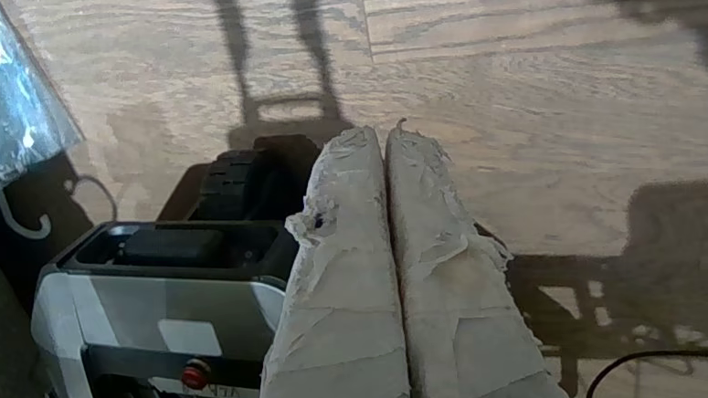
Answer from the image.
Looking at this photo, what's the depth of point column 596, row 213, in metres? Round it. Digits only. 0.64
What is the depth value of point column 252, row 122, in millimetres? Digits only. 685
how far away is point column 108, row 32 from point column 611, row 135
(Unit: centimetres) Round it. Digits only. 56
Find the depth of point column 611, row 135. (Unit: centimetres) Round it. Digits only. 58
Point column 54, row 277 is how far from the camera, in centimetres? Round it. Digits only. 54
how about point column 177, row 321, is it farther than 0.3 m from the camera Yes
